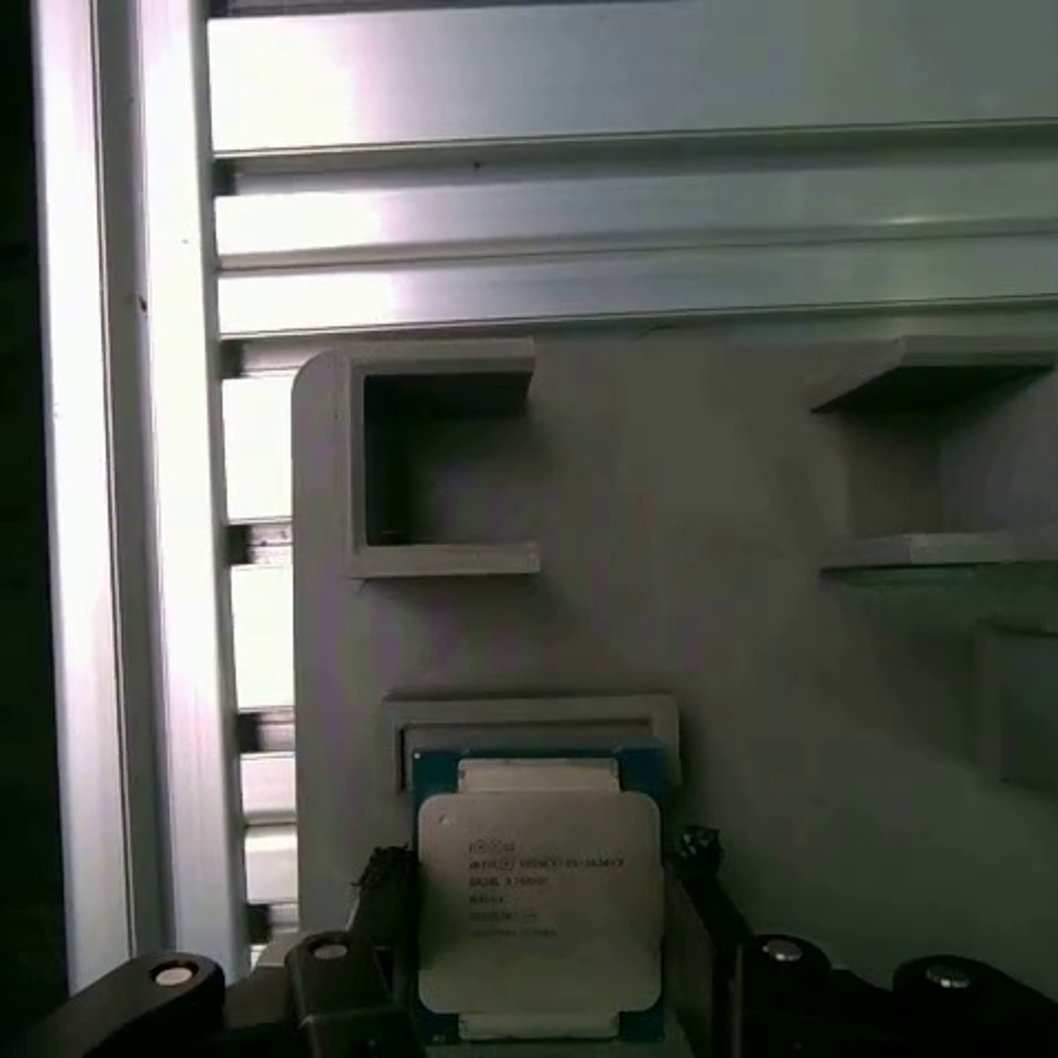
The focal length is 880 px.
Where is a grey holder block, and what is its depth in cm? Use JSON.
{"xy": [964, 435], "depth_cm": 17.2}
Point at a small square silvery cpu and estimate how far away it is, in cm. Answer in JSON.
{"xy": [538, 847], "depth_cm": 15.5}
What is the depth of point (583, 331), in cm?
18.9
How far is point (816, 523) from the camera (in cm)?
18.1
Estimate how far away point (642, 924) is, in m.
0.15
